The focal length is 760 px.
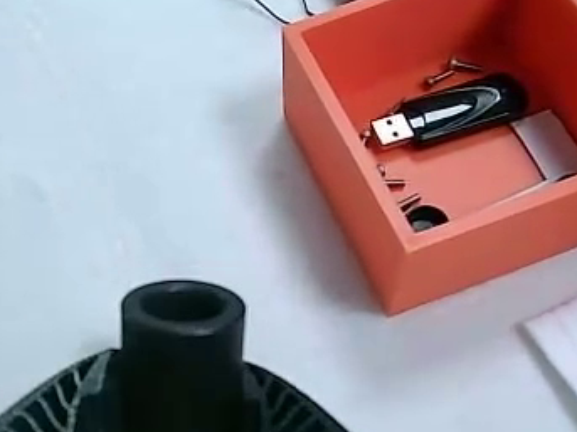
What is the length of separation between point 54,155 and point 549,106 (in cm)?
20.0

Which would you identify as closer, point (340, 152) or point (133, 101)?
point (340, 152)

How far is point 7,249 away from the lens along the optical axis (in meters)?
0.29

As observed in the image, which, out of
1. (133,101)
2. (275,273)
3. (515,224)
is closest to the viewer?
(515,224)

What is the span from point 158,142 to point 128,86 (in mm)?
34

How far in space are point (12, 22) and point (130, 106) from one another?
8.1cm

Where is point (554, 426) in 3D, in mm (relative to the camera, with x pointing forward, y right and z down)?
(254, 86, 68)

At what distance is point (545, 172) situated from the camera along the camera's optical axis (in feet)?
0.98

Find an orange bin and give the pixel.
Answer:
(492,242)

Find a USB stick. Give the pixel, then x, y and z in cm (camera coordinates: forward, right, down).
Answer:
[443, 118], at (30.3, 5.9, -3.7)

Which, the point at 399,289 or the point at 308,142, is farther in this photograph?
the point at 308,142

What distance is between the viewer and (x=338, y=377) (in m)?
0.26

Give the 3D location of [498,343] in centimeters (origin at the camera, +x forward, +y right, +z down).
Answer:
(26.9, 7.2, 4.4)

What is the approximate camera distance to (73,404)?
0.12 metres

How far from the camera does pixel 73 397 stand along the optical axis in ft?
0.39

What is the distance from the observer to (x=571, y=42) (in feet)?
0.95

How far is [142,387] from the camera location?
0.12 m

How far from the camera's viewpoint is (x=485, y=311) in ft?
0.90

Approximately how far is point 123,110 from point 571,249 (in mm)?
186

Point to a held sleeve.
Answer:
(184, 326)
